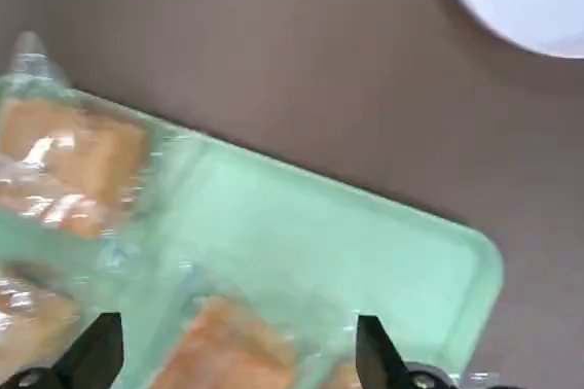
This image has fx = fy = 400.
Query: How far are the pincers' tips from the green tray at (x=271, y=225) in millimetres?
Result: Approximately 130 mm.
